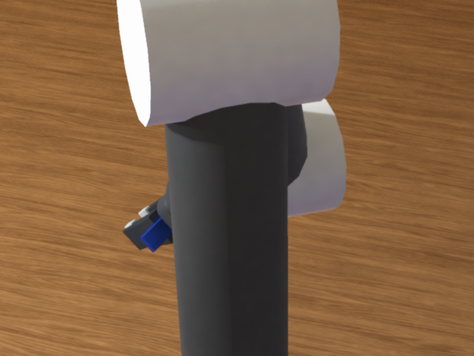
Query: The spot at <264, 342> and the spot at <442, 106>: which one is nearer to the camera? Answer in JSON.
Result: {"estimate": "spot at <264, 342>"}
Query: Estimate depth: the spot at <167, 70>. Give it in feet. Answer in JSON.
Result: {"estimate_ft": 1.2}
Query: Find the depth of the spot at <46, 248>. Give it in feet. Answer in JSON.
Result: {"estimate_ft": 6.4}
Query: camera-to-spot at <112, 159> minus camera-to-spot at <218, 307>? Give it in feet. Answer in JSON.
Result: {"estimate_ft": 5.7}
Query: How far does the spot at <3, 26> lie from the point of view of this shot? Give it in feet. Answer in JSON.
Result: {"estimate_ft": 8.7}
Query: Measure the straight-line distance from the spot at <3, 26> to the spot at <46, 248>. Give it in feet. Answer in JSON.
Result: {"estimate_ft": 3.1}
